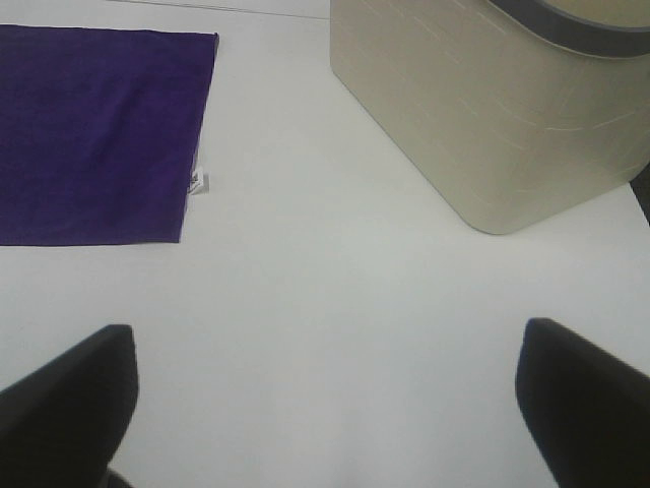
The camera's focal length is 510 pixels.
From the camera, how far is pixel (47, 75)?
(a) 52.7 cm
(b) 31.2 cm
a
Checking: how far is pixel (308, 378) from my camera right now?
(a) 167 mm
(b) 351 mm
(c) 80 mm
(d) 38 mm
b
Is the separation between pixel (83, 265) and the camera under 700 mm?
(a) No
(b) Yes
b
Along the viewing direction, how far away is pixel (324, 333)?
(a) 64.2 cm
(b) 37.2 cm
b
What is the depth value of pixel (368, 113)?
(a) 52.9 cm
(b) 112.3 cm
a
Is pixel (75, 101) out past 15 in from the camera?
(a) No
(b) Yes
b
